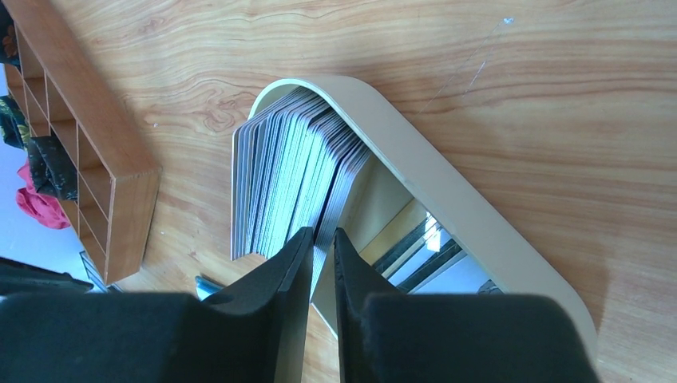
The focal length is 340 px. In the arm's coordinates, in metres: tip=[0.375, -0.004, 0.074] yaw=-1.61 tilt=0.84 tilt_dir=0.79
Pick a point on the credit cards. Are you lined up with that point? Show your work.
Credit cards: at (280, 176)
Where the gripper would land, going straight down: (381, 203)
Offset right in the image ≈ -0.016 m
Offset up in the image ≈ 0.024 m
Image right, in the arm's axes = (cos(yaw), sin(yaw)) = (cos(-1.61), sin(-1.61)) = (-0.039, -0.999)
Image up, in the arm's axes = (-sin(yaw), cos(yaw)) = (0.999, -0.039)
Move = offset right * image right + offset up * image up = -0.016 * (-0.039, -0.999) + 0.024 * (0.999, -0.039) = (0.025, 0.015) m
New position = tip + move = (0.375, -0.004) + (0.025, 0.015) = (0.400, 0.011) m
Length of the move = sqrt(0.025^2 + 0.015^2) = 0.029 m
Lined up (within 0.02 m)? 0.029 >= 0.02, so no
